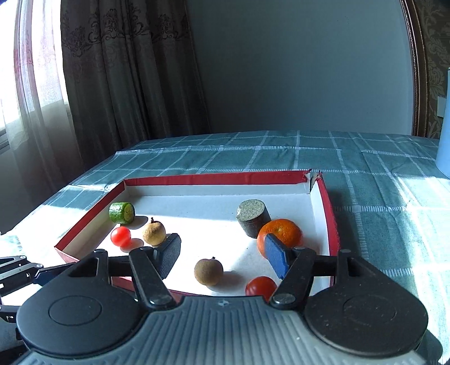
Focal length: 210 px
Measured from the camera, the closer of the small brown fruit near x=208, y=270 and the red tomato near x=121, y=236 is the small brown fruit.
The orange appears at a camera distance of 0.187 meters.
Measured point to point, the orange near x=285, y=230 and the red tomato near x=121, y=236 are 0.192 meters apart.
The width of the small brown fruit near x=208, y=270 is 0.026 meters.
